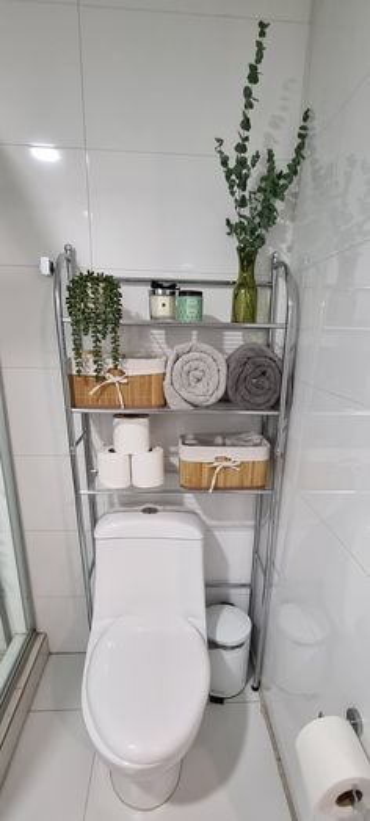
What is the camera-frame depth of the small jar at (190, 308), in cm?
102.4
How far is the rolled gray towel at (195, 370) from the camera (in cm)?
104.4
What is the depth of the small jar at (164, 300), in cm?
104.1
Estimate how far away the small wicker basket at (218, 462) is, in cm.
111.6
